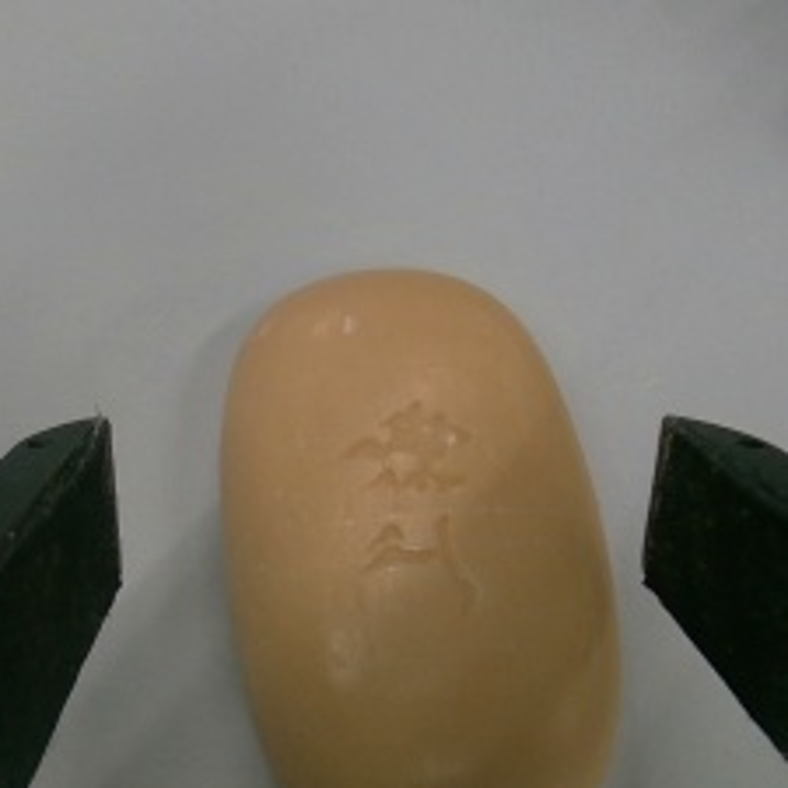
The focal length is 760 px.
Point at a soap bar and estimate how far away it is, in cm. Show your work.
Location: (422, 604)
Opposite edges: (228, 576), (601, 539)
Apparent size = √((601 − 228)² + (576 − 539)²) = 375 px
Physical size ≈ 5.6 cm
Depth = focal length × physical size / apparent size = 760 × 5.6 / 375 = 11.3 cm
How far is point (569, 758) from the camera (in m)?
0.104
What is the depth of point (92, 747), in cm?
12.1
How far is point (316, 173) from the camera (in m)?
0.164
